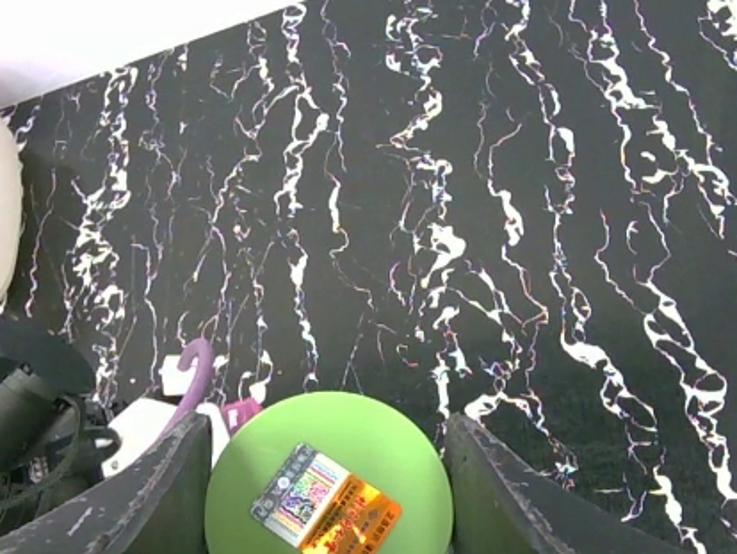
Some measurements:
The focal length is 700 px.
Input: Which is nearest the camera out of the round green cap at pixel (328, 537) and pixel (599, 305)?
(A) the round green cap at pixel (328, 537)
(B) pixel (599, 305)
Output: A
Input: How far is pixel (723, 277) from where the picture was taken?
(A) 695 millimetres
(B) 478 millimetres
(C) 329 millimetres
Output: B
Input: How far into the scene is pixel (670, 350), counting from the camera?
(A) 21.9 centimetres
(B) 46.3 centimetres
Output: B
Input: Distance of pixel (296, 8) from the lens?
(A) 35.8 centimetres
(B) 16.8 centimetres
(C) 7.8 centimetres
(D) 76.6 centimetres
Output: D
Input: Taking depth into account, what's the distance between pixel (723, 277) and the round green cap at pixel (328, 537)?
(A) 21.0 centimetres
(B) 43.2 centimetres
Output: B
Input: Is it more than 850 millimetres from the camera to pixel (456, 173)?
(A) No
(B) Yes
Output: A
